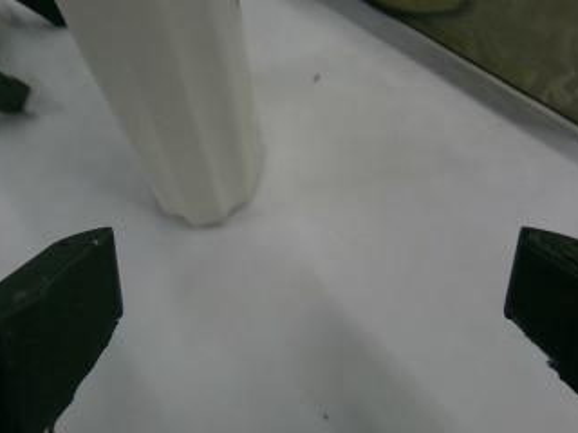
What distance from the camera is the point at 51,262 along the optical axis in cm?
6.8

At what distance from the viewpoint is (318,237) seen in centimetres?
17.4

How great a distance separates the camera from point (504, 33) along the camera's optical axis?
202 mm

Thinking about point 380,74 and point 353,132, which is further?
point 380,74

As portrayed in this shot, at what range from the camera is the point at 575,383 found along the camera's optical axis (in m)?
0.07

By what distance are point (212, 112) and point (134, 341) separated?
94 mm

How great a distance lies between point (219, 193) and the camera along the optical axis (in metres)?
0.17

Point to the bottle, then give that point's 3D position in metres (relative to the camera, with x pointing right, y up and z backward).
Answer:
(176,98), at (-0.035, 0.037, -0.120)

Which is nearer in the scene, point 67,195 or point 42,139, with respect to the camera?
point 67,195

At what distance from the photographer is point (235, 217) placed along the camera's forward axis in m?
0.18

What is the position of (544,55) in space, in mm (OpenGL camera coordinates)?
(123, 78, -192)

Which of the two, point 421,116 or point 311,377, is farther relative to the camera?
point 421,116

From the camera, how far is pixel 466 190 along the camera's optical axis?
0.18 m

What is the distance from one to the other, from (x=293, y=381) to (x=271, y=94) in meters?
0.15

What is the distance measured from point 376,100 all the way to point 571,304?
16.8cm

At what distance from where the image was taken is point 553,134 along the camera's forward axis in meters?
0.20

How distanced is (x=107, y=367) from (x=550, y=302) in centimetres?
14.5

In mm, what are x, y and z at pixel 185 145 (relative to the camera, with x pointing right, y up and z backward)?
(-37, 25, -137)
